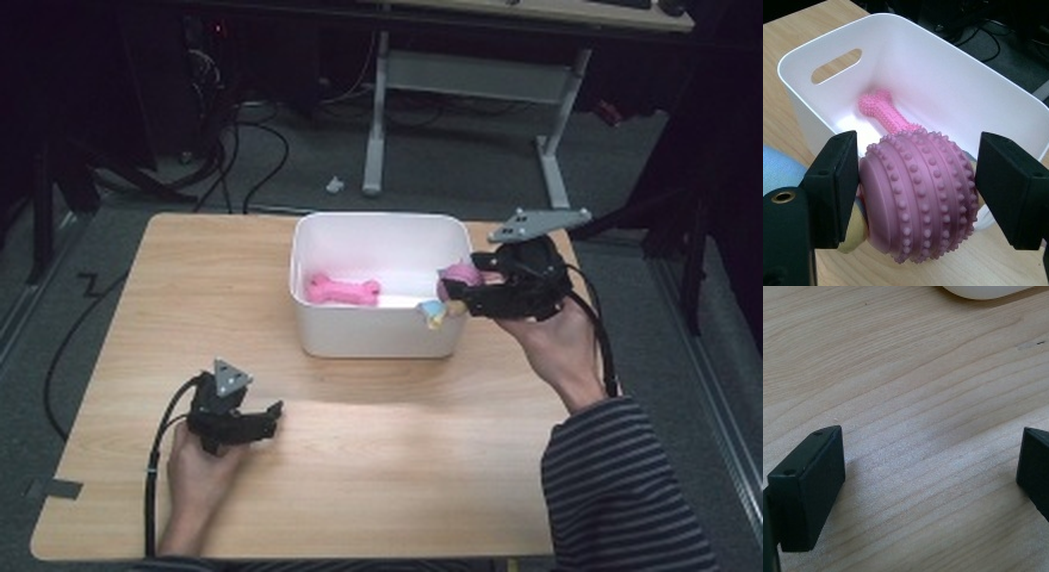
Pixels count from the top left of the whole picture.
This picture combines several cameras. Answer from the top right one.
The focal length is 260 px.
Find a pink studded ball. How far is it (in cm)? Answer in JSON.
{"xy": [919, 193], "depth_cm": 9.2}
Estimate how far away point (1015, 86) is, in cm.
27.8
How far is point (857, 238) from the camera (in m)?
0.10
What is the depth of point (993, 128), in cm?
32.6
